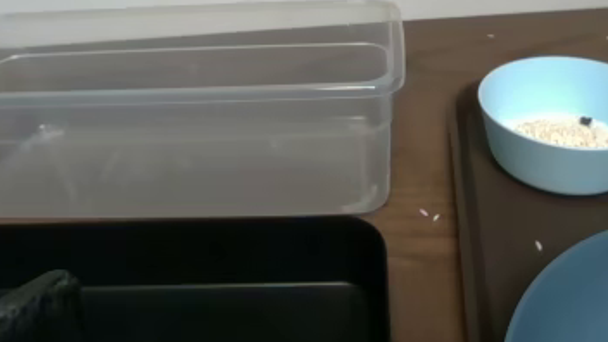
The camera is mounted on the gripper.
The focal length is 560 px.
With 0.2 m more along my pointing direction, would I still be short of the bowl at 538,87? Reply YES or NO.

YES.

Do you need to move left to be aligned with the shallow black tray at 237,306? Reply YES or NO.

YES.

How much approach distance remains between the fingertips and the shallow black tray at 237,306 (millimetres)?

149 mm.

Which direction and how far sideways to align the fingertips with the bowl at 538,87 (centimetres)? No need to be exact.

14 cm to the right.

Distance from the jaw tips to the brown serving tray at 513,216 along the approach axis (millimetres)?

208 mm.

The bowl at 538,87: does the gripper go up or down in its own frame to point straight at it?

Down.

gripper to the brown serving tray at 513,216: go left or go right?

Right.

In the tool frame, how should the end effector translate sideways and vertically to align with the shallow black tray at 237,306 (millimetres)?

60 mm to the left; 159 mm down.

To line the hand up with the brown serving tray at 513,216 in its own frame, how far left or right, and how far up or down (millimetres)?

101 mm to the right; 145 mm down.

